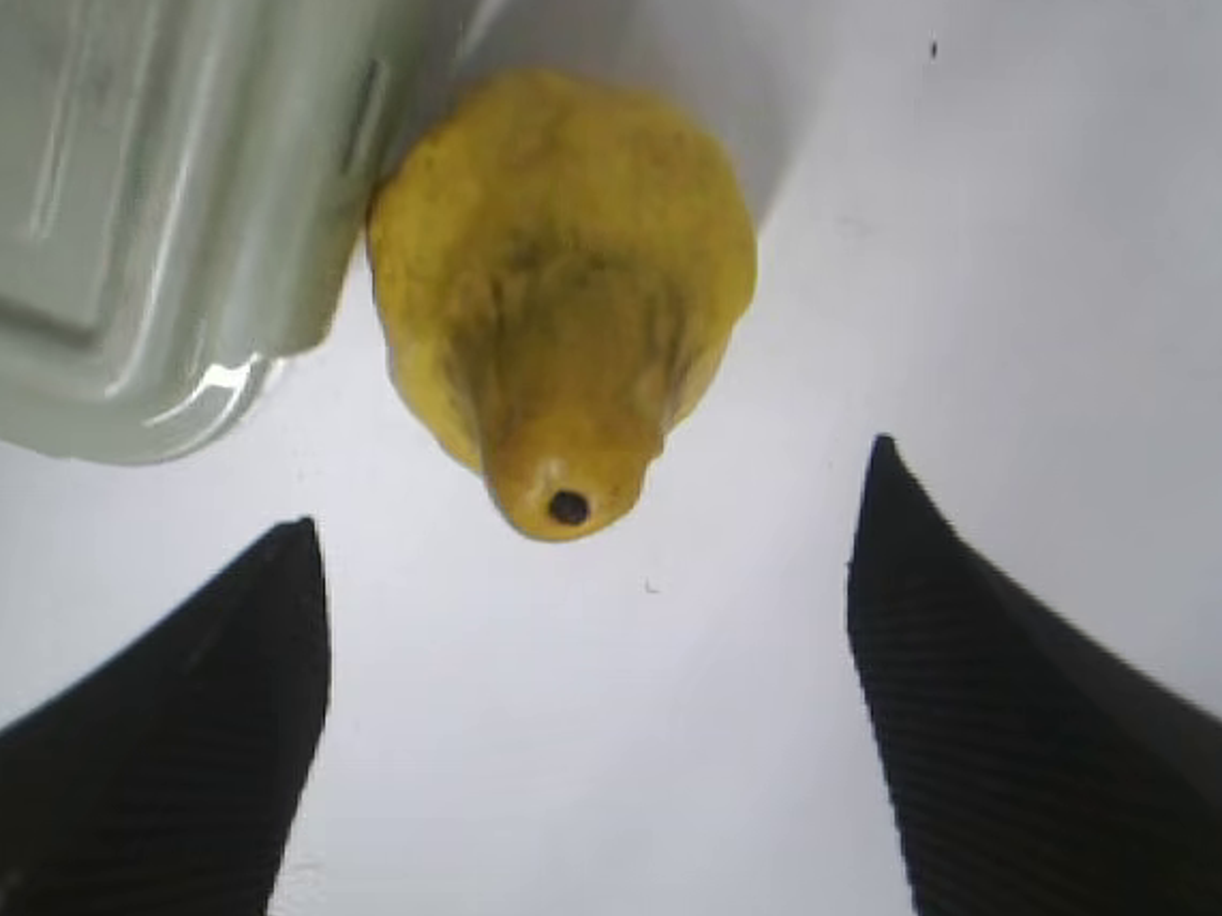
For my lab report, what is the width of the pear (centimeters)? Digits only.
6.5
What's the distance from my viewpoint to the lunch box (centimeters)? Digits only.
15.8
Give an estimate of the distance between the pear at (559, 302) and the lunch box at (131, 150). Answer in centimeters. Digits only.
6.8
